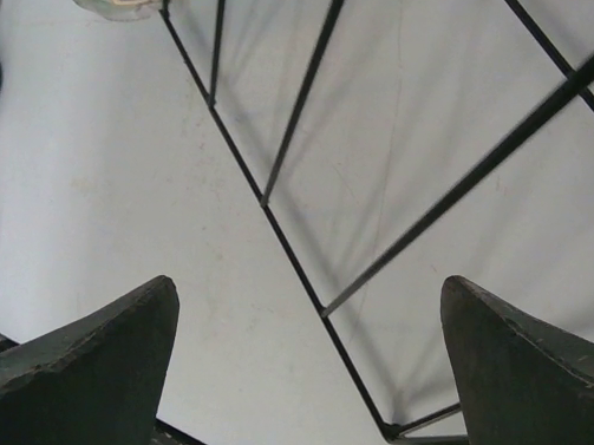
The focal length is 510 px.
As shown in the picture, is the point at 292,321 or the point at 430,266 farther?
the point at 292,321

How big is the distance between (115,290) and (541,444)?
39.9 centimetres

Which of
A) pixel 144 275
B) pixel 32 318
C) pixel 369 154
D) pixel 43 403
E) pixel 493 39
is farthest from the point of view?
pixel 32 318

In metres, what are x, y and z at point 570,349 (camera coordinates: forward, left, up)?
(0.086, -0.047, -0.022)

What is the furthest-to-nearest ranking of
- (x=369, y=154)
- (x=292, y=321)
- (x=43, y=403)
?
(x=292, y=321) → (x=369, y=154) → (x=43, y=403)

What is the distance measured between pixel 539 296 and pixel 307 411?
0.167 meters

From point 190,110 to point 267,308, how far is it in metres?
0.165

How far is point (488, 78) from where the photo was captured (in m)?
0.293

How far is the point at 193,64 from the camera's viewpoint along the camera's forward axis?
397 mm

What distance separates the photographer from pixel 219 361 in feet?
1.242

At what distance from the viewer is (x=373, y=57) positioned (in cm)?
32.7

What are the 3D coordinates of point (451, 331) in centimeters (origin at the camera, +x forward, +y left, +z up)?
(13.4, -4.1, -2.9)

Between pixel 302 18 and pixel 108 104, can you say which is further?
pixel 108 104

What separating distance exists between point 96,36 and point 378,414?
1.271 feet

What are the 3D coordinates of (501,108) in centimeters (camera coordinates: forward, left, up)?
(28.9, -11.8, 6.6)

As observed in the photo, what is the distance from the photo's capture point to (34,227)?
48.2 cm

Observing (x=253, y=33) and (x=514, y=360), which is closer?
(x=514, y=360)

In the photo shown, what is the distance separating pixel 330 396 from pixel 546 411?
271 mm

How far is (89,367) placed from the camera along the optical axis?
9.3cm

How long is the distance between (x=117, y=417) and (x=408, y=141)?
0.252m

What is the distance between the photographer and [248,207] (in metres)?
0.370

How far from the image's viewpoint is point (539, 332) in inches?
3.75

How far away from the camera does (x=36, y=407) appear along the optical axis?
7.6 cm
